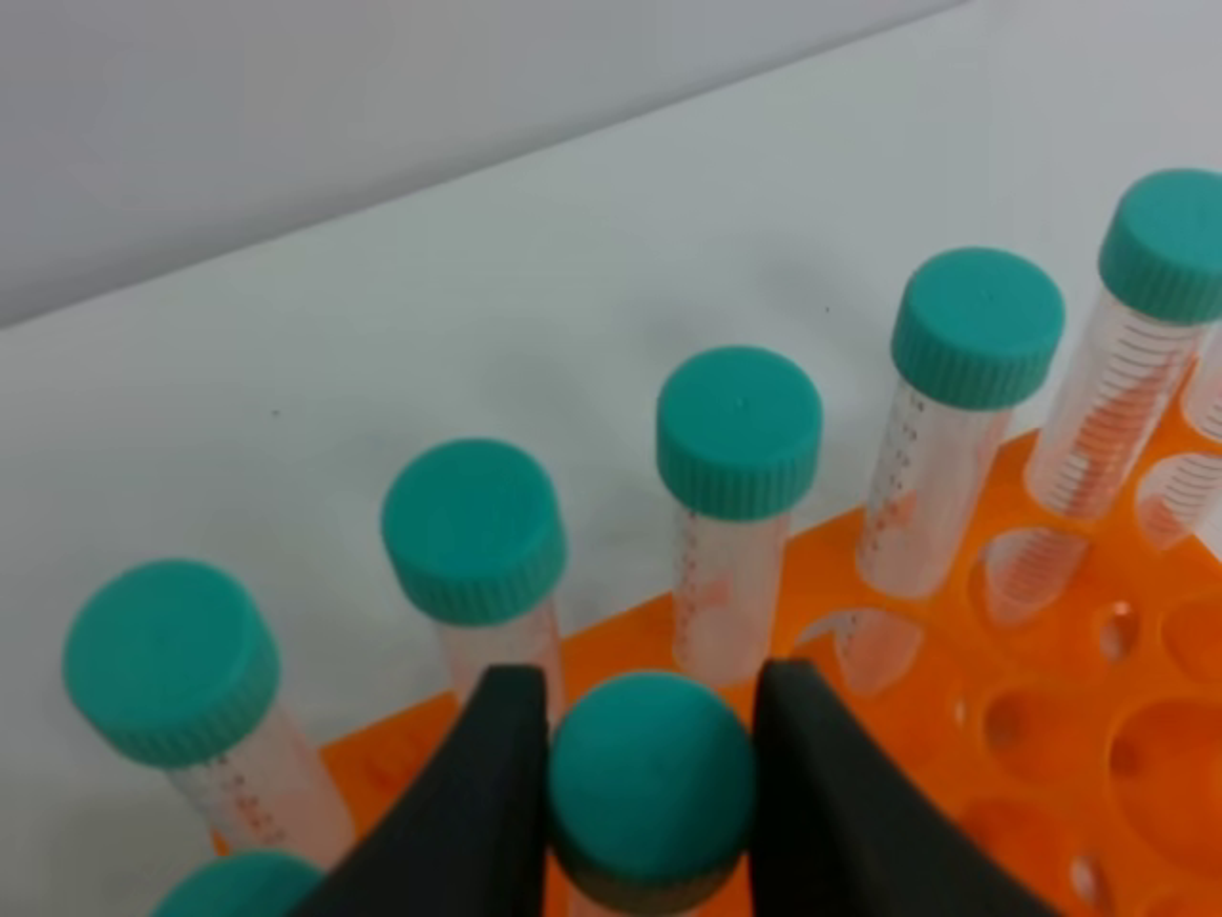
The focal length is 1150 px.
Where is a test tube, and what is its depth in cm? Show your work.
Pixel: (650, 788)
Opposite edges: (548, 794), (755, 794)
Apparent size = 755 - 548 = 207 px
True size ≈ 1.9 cm
Distance = focal length · true size / apparent size = 1150 · 1.9 / 207 = 10.6 cm
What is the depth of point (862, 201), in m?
0.338
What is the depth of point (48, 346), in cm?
31.1
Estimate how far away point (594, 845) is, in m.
0.103
